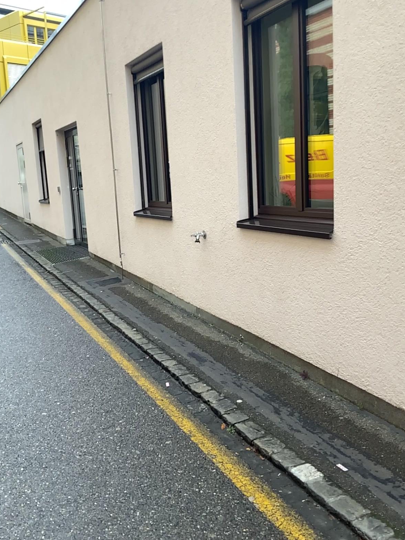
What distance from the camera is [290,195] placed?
159 inches

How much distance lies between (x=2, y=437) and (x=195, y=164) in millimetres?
2841

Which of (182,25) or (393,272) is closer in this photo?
(393,272)

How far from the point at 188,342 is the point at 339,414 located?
1705 millimetres

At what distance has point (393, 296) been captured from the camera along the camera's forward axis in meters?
3.00

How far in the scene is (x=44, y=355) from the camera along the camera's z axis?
178 inches

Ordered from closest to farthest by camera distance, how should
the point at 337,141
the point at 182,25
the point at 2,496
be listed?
the point at 2,496 < the point at 337,141 < the point at 182,25

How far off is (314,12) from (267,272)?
181 cm

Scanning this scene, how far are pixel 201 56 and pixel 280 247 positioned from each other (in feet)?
6.07

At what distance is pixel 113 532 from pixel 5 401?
1.61 m

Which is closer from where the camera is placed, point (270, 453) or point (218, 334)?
point (270, 453)

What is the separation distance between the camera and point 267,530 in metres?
2.38

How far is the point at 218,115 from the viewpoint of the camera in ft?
14.8

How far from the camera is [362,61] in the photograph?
2969 millimetres

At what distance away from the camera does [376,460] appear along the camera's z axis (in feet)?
9.19

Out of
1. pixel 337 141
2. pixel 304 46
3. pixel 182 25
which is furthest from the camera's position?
pixel 182 25

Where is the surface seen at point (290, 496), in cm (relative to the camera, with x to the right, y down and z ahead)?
(41, 106, 259)

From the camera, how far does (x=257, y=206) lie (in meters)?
4.33

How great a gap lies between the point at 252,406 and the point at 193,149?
8.10 ft

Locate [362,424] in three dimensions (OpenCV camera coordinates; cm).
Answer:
(92, 88, 315)

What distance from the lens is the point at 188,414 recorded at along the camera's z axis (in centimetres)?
348

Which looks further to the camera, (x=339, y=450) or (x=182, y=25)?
(x=182, y=25)

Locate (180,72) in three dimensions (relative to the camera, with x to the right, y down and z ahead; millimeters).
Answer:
(-200, -1786, 4890)
